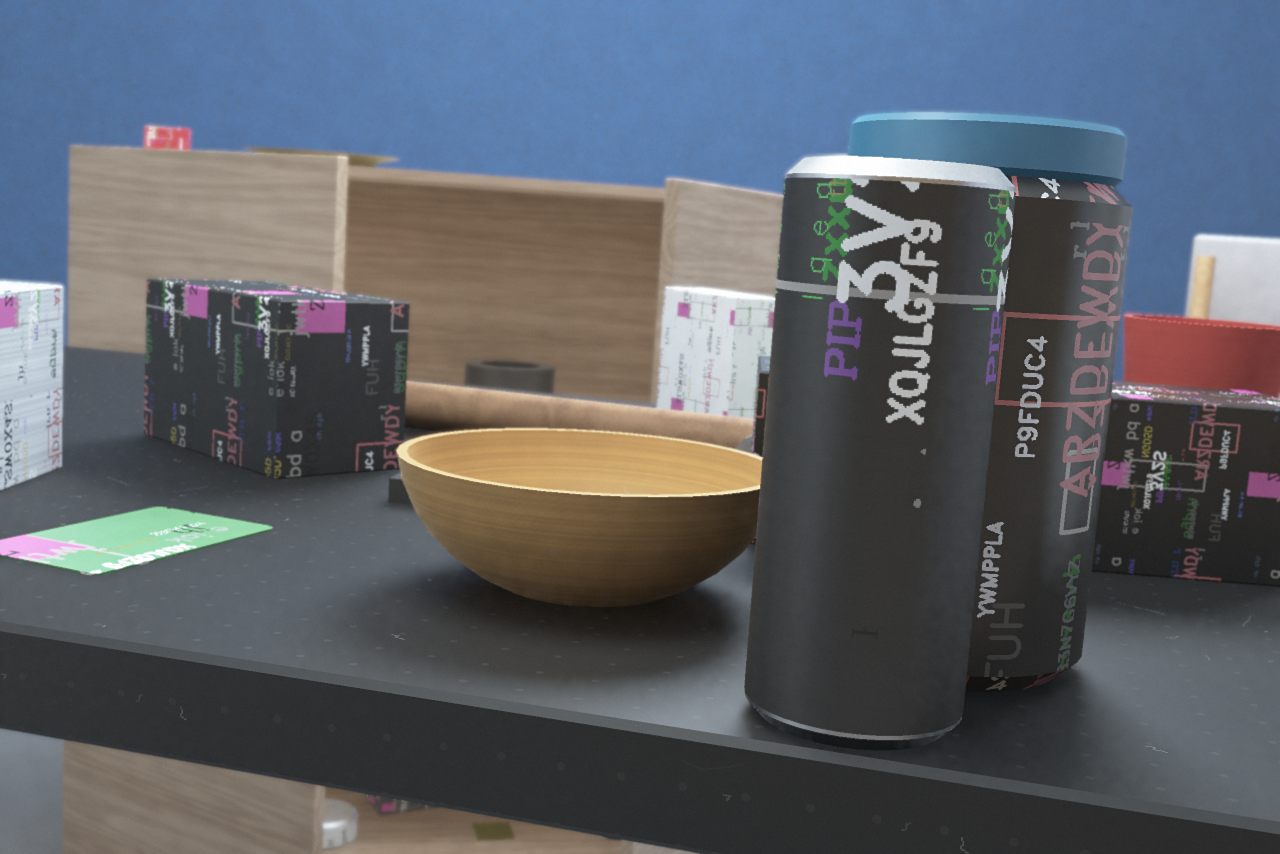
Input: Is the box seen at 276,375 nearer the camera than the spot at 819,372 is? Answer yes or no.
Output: no
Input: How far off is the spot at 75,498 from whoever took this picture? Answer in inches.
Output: 21.2 in
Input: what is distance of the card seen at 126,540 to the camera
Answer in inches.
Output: 18.7 in
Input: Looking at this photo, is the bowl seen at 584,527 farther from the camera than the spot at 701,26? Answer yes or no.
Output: no
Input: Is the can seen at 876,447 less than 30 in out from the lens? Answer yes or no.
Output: yes
